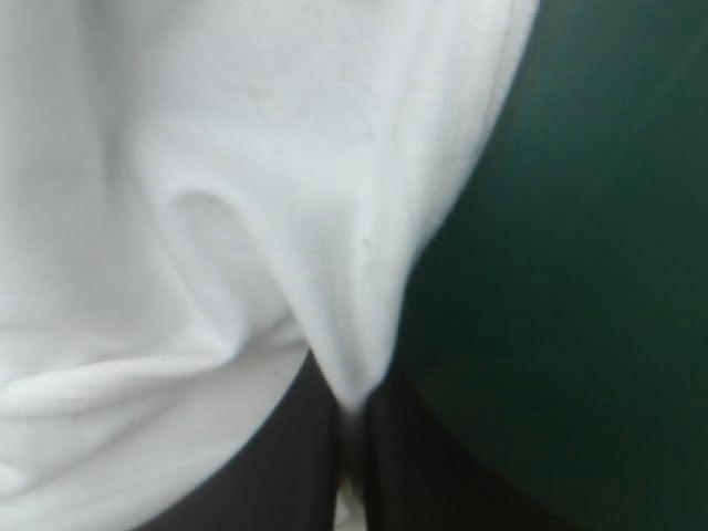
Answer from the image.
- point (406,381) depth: 98 millimeters
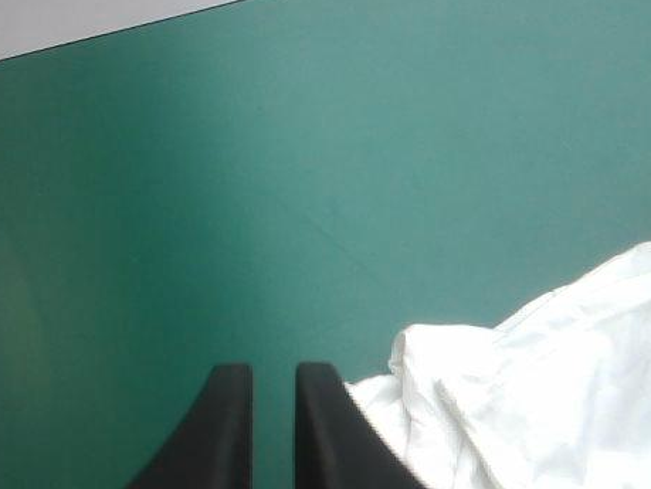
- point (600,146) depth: 538 millimeters
